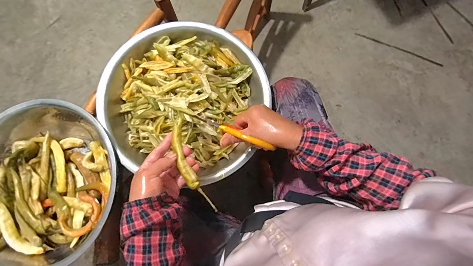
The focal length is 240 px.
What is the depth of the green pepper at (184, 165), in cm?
39.5
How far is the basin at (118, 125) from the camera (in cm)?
53.4
